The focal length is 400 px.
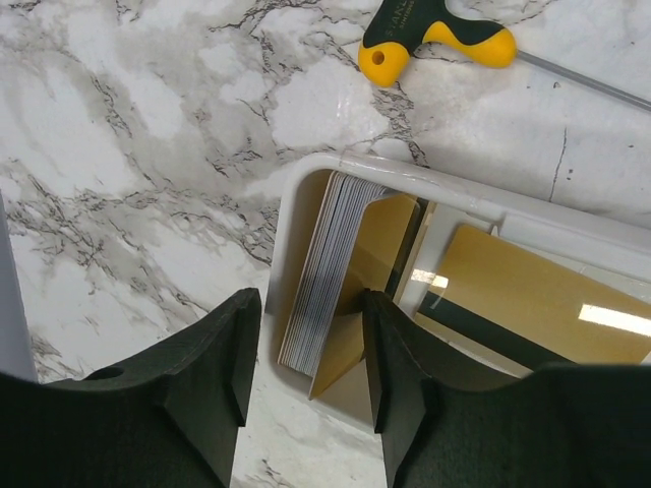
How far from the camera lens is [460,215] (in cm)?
16.8

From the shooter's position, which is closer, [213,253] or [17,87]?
[213,253]

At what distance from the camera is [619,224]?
5.83 inches

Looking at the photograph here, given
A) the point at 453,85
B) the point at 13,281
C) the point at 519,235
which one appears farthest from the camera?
the point at 13,281

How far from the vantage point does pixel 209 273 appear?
243 mm

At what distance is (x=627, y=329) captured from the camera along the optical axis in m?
0.157

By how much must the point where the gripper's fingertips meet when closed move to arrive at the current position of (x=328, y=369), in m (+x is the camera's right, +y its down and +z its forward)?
(0.006, 0.028, 0.006)

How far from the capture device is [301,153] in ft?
0.640

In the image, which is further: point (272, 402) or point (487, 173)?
point (272, 402)

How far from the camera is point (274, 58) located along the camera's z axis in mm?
186

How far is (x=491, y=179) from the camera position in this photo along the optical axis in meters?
0.164

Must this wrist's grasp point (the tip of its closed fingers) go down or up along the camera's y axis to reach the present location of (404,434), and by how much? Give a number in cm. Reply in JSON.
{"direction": "down", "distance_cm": 1.7}

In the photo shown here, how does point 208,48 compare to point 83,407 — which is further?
point 208,48

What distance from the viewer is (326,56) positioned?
0.176m

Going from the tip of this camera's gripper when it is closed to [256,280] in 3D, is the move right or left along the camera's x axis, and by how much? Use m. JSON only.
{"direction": "left", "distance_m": 0.035}

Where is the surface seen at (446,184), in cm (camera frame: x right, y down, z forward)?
(3.4, -1.9, 11.5)

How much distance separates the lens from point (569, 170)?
0.152m

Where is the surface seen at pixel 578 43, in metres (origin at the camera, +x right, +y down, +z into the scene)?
(0.088, -0.073, 0.140)

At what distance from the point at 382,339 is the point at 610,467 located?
7.9cm

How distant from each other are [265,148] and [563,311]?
6.10 inches

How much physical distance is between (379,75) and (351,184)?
5.5cm

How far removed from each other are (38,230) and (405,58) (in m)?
0.297

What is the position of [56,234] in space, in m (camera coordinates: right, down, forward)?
(-0.202, -0.011, 0.293)

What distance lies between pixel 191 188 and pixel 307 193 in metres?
0.123

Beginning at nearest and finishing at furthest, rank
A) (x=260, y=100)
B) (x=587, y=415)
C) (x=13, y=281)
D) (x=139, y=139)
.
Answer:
(x=587, y=415) → (x=260, y=100) → (x=139, y=139) → (x=13, y=281)

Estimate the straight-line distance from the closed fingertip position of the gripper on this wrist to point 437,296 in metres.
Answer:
0.066

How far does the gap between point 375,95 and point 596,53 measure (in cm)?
8.1
